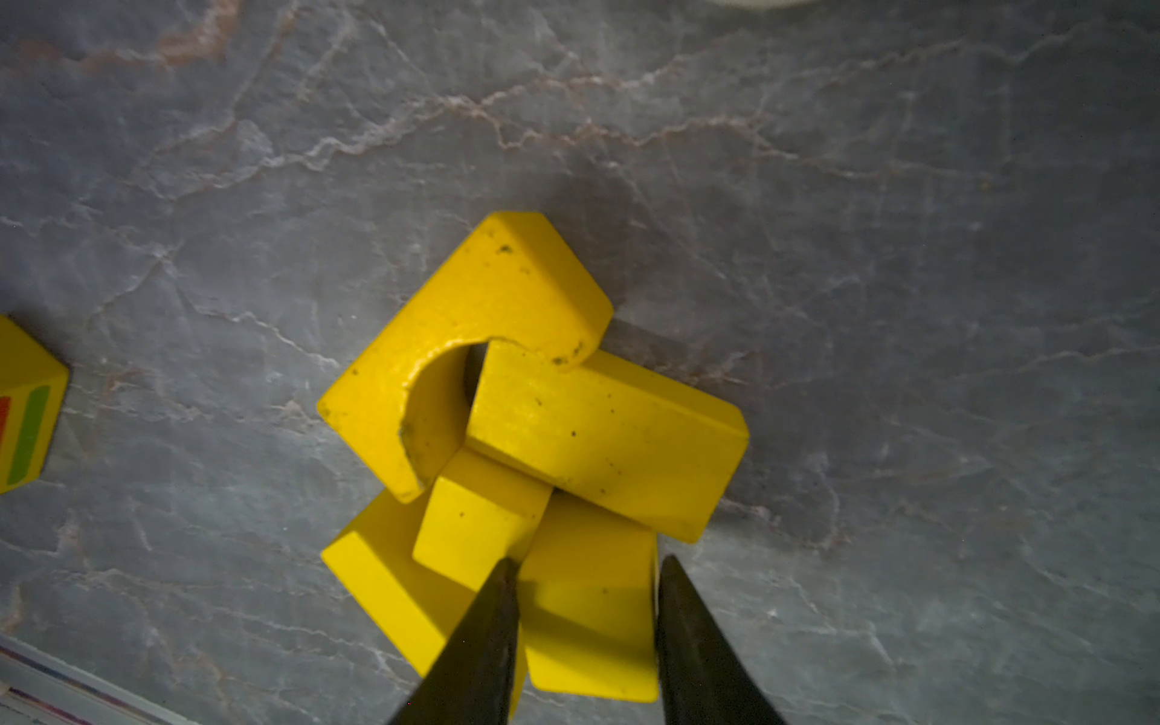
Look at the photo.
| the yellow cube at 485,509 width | 24mm |
